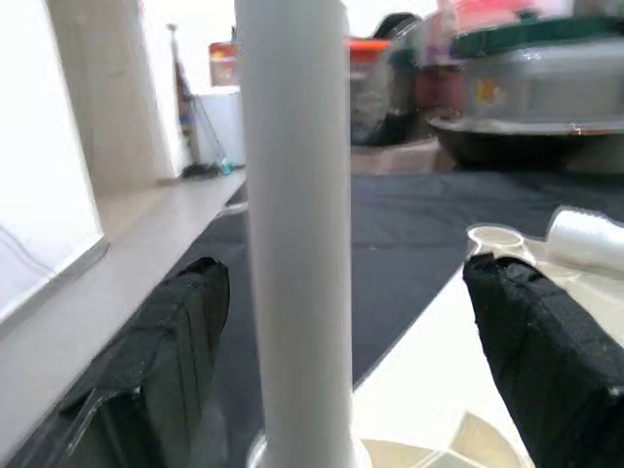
Looking at pixel column 405, row 217 and pixel column 204, row 341, the one further back is pixel column 405, row 217.
In the real scene, pixel column 204, row 341 and pixel column 554, row 296 are separated by 71 mm, point to point.
The depth of pixel column 217, row 268 is 100 mm.
Between pixel column 413, row 321 and pixel column 554, row 296, the nearer to the camera turns out to be pixel column 554, row 296.
By my estimate, pixel column 536, row 397 is 74 mm from the camera.
The distance from pixel column 217, row 268 to pixel column 413, row 321 is 254 mm.
